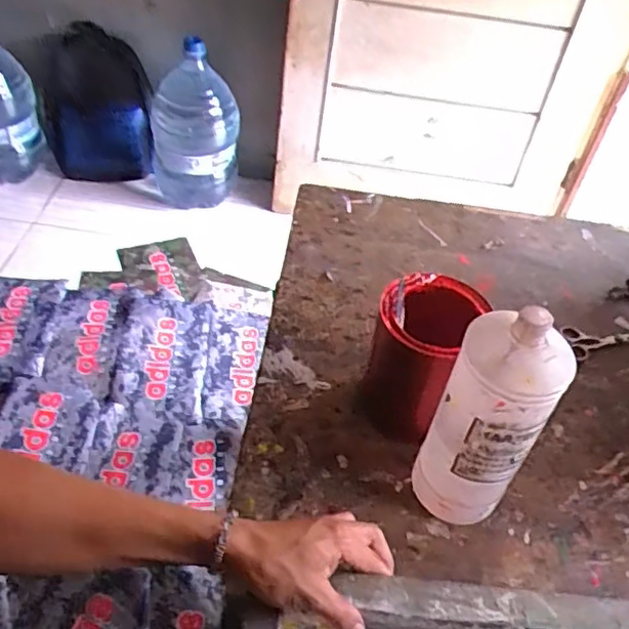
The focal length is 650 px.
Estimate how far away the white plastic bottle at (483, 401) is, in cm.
54.4
